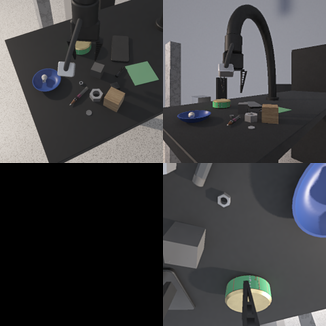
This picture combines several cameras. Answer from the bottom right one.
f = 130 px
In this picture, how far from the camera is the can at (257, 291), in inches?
8.5
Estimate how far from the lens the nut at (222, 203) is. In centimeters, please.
15.2
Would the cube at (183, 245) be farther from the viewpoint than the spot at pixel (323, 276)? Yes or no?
no
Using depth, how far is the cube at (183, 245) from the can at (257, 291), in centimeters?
13.5
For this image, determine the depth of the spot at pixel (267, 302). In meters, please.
0.238
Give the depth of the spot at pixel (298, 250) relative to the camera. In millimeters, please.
202
